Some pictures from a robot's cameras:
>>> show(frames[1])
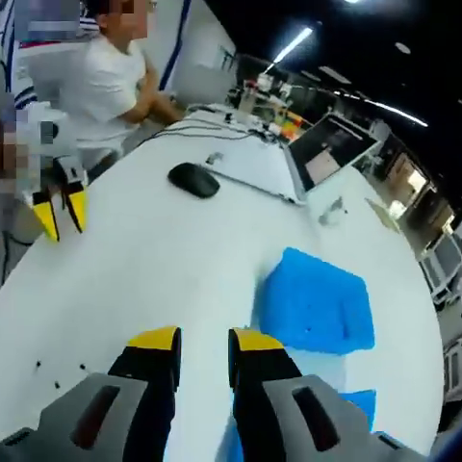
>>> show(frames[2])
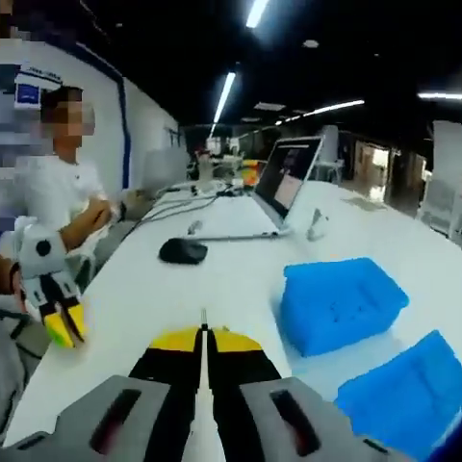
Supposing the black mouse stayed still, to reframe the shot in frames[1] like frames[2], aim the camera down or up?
Up.
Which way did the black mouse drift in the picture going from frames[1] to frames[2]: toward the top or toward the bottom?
Toward the bottom.
